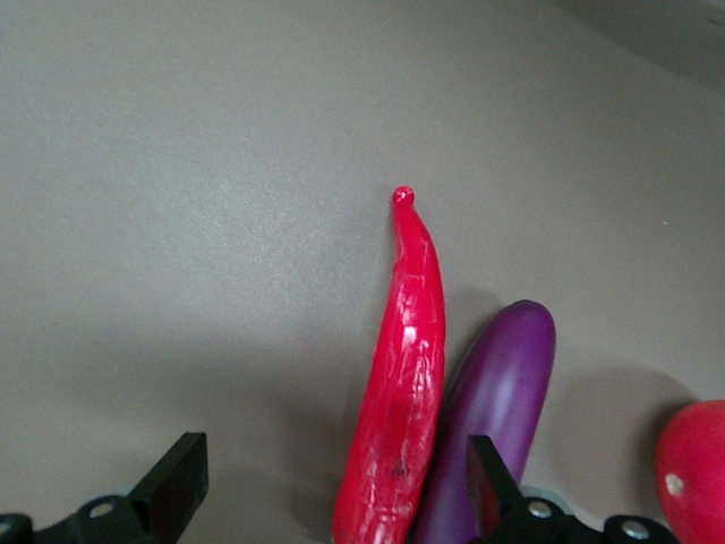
Question: Should the robot move its gripper left or right to get away from the eggplant at 499,397?
Answer: Left.

Question: To avoid the chili at 402,373, does the gripper go right or left?
Answer: Left.

Question: Assess: does a 0.03 metres forward motion of the gripper take the fingertips past the eggplant at 499,397? Answer yes or no.
Answer: Yes.

